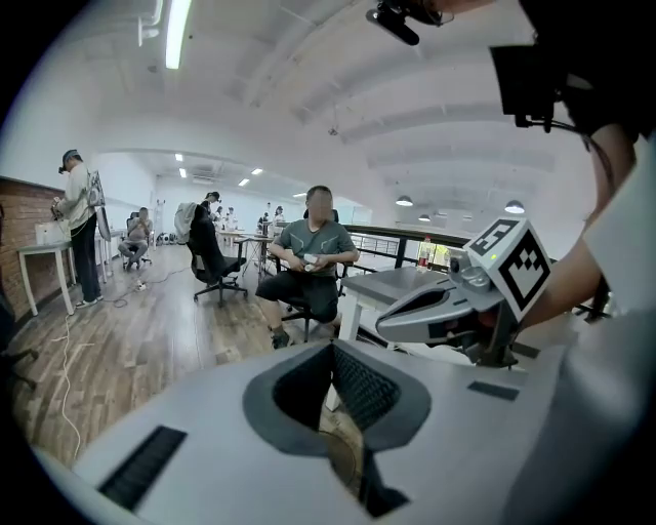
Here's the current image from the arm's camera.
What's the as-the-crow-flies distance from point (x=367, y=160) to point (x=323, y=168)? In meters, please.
1.893 meters

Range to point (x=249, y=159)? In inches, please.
104.6 inches

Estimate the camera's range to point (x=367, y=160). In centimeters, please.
470.7 centimeters

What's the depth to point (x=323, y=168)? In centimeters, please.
397.3 centimeters

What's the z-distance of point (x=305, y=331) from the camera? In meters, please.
1.236 meters

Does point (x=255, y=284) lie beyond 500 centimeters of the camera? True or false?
False

